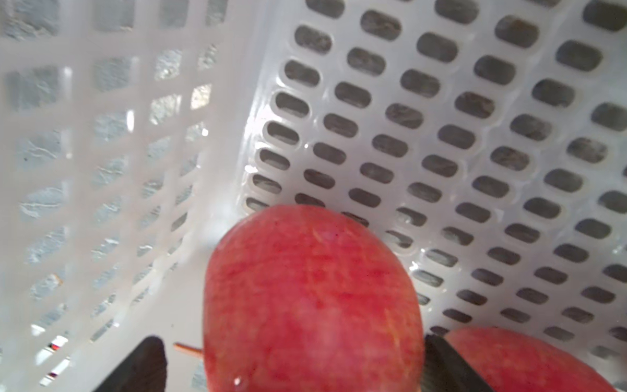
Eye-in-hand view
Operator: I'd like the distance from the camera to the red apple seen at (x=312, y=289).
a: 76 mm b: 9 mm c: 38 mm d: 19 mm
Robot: a: 76 mm
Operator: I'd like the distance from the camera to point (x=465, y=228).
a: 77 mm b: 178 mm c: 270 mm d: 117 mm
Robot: d: 117 mm
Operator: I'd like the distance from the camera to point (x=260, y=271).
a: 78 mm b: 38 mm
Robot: a: 78 mm
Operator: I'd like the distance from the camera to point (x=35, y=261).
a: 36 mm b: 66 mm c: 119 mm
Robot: b: 66 mm
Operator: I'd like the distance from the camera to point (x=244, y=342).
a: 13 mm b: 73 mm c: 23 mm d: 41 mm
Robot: b: 73 mm
